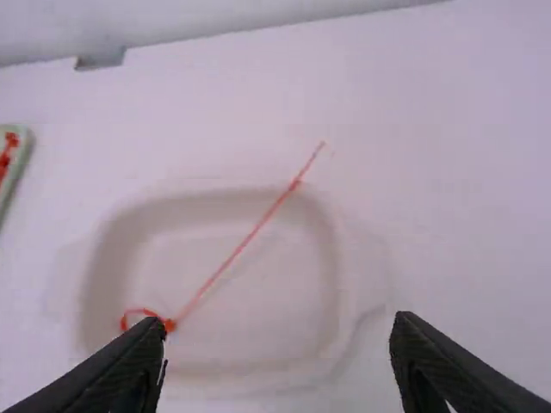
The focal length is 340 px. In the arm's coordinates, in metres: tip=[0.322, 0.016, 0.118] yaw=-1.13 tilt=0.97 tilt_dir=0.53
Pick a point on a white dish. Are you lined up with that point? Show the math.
White dish: at (345, 257)
Going straight down, the gripper lands at: (307, 368)
Error right in the image ≈ 0.029 m
Error up in the image ≈ 0.069 m
Image right, in the arm's axes = (cos(yaw), sin(yaw)) = (cos(-1.13), sin(-1.13)) = (0.427, -0.904)
Image up, in the arm's axes = (-sin(yaw), cos(yaw)) = (0.904, 0.427)
Move = error right * image right + error up * image up = 0.029 * (0.427, -0.904) + 0.069 * (0.904, 0.427) = (0.075, 0.003) m
Target = tip + move = (0.322, 0.016) + (0.075, 0.003) = (0.397, 0.019) m
Length of the move = sqrt(0.075^2 + 0.003^2) = 0.075 m
Lined up (within 0.02 m)? 0.075 >= 0.02, so no
